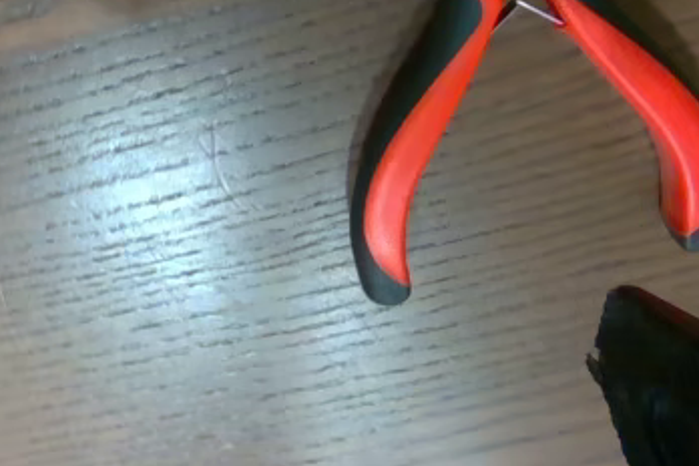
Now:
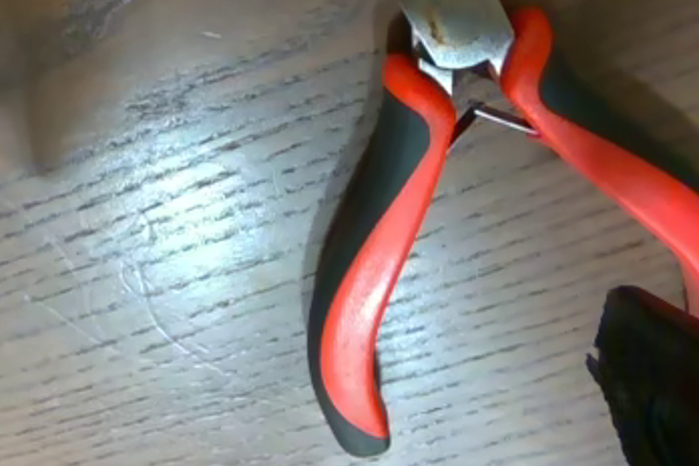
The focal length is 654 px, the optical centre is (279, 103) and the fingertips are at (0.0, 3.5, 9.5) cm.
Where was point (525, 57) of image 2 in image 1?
out of view
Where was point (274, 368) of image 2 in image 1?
[315, 229]
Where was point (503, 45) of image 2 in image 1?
out of view
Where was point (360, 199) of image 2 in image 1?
[412, 73]
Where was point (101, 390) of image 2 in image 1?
[160, 241]
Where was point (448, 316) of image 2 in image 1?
[467, 192]
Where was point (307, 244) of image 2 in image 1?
[359, 116]
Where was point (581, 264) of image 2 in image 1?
[580, 153]
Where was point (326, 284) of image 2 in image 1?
[370, 155]
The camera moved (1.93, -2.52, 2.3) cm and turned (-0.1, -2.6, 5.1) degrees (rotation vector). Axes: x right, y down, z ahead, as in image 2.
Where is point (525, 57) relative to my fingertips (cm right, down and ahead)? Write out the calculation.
Same point in image 1: out of view, so can't triangulate
Depth: about 9.2 cm
Right of the camera = (x - centre x) * depth / focal length = (525 - 279) * 9.2 / 654 = 3.5 cm
Down from the camera = (y - centre y) * depth / focal length = (57 - 103) * 9.2 / 654 = -0.6 cm
From the fingertips = (right, down, depth) - fingertips = (3.5, -0.6, 9.2) - (0.0, 3.5, 9.5) = (3.5, -4.1, -0.3) cm
Between the fingers? no
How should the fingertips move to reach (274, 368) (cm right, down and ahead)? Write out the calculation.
Same point in image 1: (315, 229)
Lens distortion: small
Corrected for the turn = (315, 229) rotated by (0.1, 2.6, -5.1) degrees = (356, 223)
Parallax in y = 223 - 368 = -145 px
Pixels from centre = 223 - 103 = 120 px
Depth = (focal length * move down - pixels from centre * move ahead) / parallax = (654 * (-2.52) - 120 * 2.3) / (-145) = (-1648.08 - 276) / (-145) = -1924.08 / (-145) = 13.3 cm
Right of the camera = (x - centre x) * depth / focal length = (274 - 279) * 13.3 / 654 = -0.1 cm
Down from the camera = (y - centre y) * depth / focal length = (368 - 103) * 13.3 / 654 = 5.4 cm
From the fingertips = (right, down, depth) - fingertips = (-0.1, 5.4, 13.3) - (0.0, 3.5, 9.5) = (-0.1, 1.9, 3.8) cm
Between the fingers? no
